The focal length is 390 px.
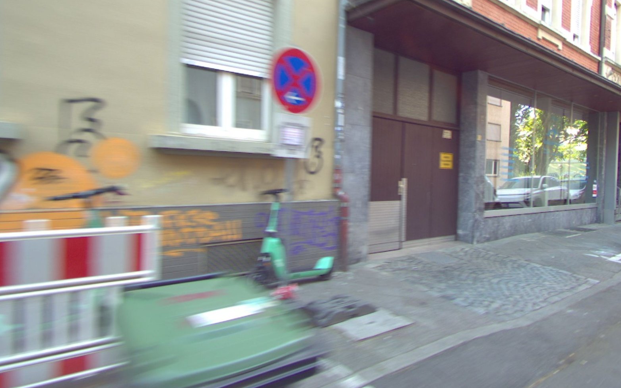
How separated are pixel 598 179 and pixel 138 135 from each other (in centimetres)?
1303

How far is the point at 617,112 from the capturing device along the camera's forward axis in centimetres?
1153

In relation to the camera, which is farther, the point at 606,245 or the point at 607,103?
the point at 607,103

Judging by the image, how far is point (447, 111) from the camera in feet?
25.5

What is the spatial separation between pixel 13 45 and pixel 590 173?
14.3 m

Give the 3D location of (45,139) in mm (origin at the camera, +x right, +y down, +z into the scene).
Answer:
(-2381, -478, 3678)

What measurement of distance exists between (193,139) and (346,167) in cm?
230

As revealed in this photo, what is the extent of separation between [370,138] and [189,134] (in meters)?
2.76

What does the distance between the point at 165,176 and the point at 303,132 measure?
1.86 meters

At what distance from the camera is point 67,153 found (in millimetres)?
3780

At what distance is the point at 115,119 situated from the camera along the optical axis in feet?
13.0

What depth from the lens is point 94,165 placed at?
393 cm

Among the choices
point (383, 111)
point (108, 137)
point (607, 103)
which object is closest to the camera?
point (108, 137)

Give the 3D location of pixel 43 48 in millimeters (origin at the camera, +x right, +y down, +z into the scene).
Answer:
(-2379, -1256, 3620)

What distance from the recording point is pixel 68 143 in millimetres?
3766

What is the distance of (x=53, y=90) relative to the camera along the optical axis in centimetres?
369

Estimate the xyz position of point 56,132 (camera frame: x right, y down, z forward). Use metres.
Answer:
(-2.31, -0.55, 3.72)

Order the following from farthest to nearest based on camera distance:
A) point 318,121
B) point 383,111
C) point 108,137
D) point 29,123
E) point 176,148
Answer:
point 383,111, point 318,121, point 176,148, point 108,137, point 29,123

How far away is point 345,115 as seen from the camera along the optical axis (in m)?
5.64

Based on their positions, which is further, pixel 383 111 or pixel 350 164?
pixel 383 111

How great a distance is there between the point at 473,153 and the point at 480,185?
0.63 m

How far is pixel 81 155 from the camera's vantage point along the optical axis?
12.6ft
